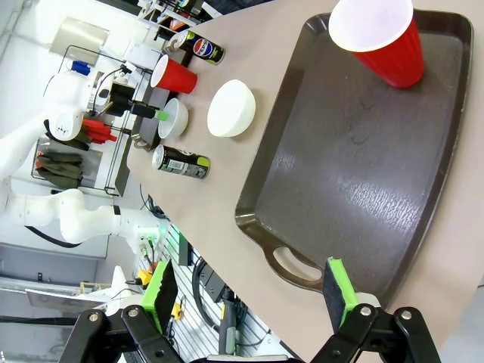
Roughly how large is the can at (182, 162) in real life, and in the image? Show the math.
Physical size ≈ 12.1 cm
Edges: (153, 155), (208, 169)
Size in pixels = √((208 − 153)² + (169 − 155)²) = 57 px
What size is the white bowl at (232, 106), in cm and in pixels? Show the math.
Physical size ≈ 10.5 cm
Edges: (223, 136), (241, 81)
Size in pixels = √((241 − 223)² + (136 − 81)²) = 58 px
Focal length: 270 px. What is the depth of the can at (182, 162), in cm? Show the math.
Depth = focal length × physical size / size in pixels = 270 × 12.1 / 57 = 57.3 cm
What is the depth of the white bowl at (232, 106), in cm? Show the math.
Depth = focal length × physical size / size in pixels = 270 × 10.5 / 58 = 48.9 cm
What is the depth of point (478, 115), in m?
0.215
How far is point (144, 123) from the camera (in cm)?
96.5
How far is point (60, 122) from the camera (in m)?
0.561
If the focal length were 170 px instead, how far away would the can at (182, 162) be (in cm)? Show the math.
Depth = focal length × physical size / size in pixels = 170 × 12.1 / 57 = 36.1 cm
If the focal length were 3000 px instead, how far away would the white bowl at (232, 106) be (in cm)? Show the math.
Depth = focal length × physical size / size in pixels = 3000 × 10.5 / 58 = 543.1 cm
